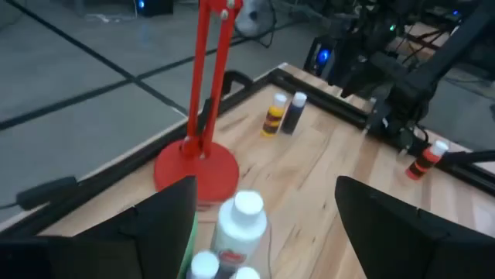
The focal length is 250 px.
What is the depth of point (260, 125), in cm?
60.7
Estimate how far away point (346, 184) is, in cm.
9.7
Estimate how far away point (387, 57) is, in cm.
39.3
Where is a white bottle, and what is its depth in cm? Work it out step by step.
Location: (241, 224)
Edges: (215, 225), (261, 235)
Span in pixels = √((261 − 215)² + (235 − 225)²) = 47 px
True span ≈ 4.6 cm
Depth = focal length × true span / span in pixels = 250 × 4.6 / 47 = 24.5 cm
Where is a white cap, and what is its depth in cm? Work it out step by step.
Location: (205, 264)
Edges: (191, 264), (218, 264)
Span in pixels = 218 − 191 = 27 px
True span ≈ 2.6 cm
Depth = focal length × true span / span in pixels = 250 × 2.6 / 27 = 24.1 cm
